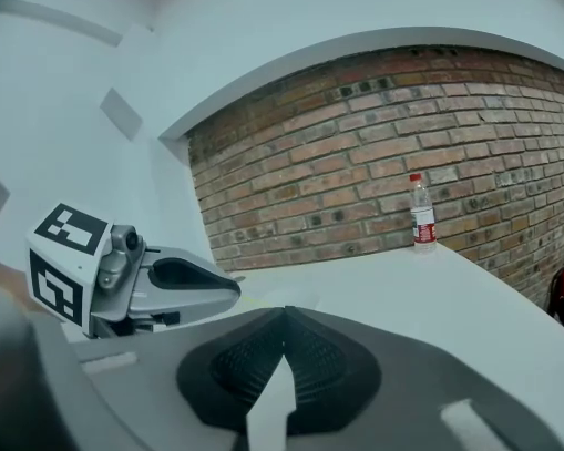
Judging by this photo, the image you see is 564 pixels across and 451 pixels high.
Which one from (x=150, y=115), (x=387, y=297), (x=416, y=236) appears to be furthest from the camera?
(x=150, y=115)

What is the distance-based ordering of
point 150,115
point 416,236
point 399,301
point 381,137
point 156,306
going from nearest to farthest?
point 156,306 → point 399,301 → point 416,236 → point 381,137 → point 150,115

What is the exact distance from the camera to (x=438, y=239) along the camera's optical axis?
428 mm

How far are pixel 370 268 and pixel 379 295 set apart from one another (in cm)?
13.5

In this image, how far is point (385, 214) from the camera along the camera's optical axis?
0.484 meters

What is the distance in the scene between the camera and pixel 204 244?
29.27 inches

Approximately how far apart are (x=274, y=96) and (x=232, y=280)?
66.9cm

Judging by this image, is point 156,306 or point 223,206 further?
point 223,206

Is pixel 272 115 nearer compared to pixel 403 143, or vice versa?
pixel 403 143

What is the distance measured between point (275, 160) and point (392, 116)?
0.429m

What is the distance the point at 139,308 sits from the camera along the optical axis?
98 mm

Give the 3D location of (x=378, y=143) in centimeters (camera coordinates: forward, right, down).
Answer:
(46.0, 30.6, -26.4)

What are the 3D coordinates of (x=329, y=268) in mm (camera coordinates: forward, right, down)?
(509, 151, 137)

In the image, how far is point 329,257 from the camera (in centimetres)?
56.9

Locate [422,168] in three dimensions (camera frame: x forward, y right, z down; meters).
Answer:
(0.422, 0.444, -0.182)

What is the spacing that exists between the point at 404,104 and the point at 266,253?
2.406 ft

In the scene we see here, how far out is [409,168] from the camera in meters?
0.437

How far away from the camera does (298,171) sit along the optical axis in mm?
566

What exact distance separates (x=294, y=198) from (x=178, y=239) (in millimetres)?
505

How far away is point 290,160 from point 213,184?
364 millimetres

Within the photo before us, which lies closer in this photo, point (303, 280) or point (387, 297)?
point (387, 297)

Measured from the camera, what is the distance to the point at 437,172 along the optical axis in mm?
403

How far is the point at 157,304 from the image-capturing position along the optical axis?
0.109 metres
